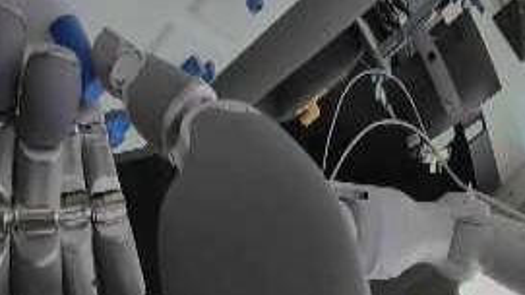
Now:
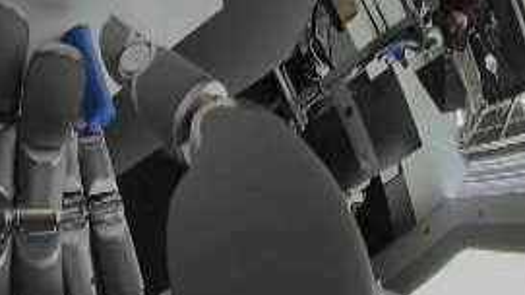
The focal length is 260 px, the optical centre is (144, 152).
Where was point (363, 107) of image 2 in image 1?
[444, 51]
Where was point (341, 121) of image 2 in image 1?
[425, 66]
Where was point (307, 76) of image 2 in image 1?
[384, 25]
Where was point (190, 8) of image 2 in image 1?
out of view
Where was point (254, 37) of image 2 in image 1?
out of view
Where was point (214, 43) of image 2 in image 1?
out of view
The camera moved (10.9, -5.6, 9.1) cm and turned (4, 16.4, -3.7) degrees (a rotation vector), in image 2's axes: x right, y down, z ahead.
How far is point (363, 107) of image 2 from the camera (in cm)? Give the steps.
Match in image 1: (444, 51)
Lens distortion: too large to triangulate
Estimated depth ≈ 83.1 cm
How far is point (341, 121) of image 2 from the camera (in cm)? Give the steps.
Match in image 1: (425, 66)
Lens distortion: too large to triangulate
Estimated depth ≈ 91.6 cm
